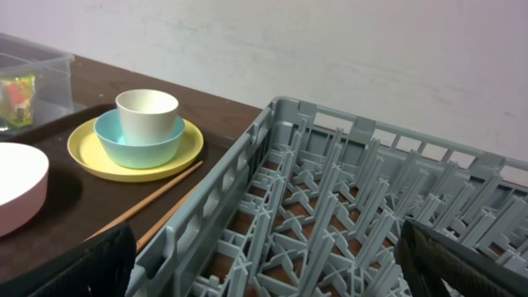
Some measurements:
Q1. In terms of the image's left and right, which way does the white bowl at pixel (25,163) go to reach the light blue bowl at pixel (140,157)?
(A) right (B) left
A1. A

Q2. From the camera's view, to reach the small white cup, which way must the white bowl at pixel (25,163) travel horizontally?
(A) right (B) left
A2. A

Q3. If the robot picked up the light blue bowl at pixel (140,157), which way would it have to carry it in the image to reach the small green-and-orange snack wrapper, down or up?
(A) up (B) down
A3. A

Q4. Moving the small green-and-orange snack wrapper horizontally to reach the small white cup: right or left?
(A) left (B) right
A4. B

Q5. Is the small white cup too wide for the robot's fingers, which open to 1 inch?
(A) Yes (B) No
A5. A

Q6. Image-space vertical direction needed to move the white bowl at pixel (25,163) onto the small green-and-orange snack wrapper: up or down?
(A) down (B) up
A6. B

